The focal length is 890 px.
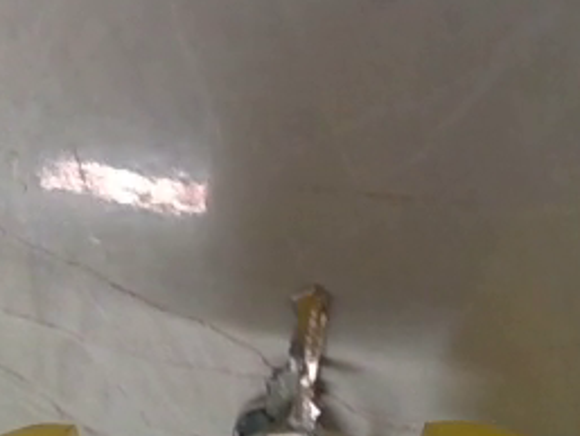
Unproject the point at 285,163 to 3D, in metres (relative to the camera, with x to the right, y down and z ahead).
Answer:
(-0.001, -0.006, 0.096)

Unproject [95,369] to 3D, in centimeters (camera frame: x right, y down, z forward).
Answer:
(-2.6, 2.0, 11.8)

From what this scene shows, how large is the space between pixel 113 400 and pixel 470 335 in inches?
1.94

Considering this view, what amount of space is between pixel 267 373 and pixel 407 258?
0.081 feet

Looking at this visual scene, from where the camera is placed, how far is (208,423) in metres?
0.116

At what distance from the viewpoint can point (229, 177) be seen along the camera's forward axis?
98 mm

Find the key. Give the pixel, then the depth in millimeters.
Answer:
[294, 416], 111 millimeters

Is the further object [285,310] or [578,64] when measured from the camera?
[285,310]

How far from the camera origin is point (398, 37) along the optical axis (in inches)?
3.37

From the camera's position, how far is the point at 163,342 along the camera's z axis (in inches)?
4.41

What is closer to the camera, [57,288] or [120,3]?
[120,3]

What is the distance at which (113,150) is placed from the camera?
0.333 ft

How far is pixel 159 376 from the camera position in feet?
0.377

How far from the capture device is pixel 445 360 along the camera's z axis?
0.330 ft

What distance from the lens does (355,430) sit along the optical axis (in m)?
0.109
